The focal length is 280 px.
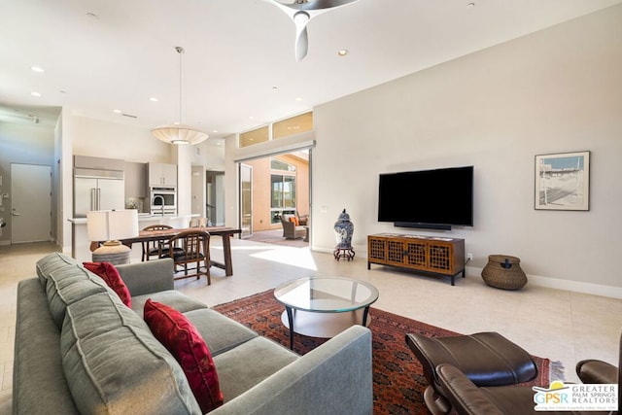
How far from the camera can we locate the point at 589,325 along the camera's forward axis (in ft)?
8.55

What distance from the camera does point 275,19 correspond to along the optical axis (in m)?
3.35

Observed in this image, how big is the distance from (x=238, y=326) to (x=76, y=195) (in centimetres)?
710

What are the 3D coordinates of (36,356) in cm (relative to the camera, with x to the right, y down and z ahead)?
(-83, 45, 83)

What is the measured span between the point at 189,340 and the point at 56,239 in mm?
9931

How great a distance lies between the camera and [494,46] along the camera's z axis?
3.97 metres

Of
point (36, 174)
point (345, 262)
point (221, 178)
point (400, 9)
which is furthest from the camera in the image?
point (221, 178)

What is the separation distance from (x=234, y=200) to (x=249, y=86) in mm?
4390

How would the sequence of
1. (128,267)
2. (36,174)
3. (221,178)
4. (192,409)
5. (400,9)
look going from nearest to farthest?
(192,409) < (128,267) < (400,9) < (36,174) < (221,178)

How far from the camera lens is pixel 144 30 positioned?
3.54 metres

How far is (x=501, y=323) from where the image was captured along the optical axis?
2.66 meters

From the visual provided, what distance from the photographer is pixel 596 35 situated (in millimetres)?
3322

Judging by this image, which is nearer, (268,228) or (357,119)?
(357,119)

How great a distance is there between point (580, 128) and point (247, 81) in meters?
4.98

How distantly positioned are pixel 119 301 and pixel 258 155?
283 inches

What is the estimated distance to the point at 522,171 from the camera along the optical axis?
381 cm

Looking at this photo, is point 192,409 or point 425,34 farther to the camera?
point 425,34

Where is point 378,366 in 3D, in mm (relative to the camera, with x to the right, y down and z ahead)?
(475, 1121, 1946)

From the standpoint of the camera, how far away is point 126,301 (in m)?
1.61

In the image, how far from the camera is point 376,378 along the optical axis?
182 cm

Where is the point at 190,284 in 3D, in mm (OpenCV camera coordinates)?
(-1719, 1091, 3934)

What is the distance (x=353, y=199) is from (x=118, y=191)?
6.13 meters

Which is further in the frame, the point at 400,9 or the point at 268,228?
the point at 268,228
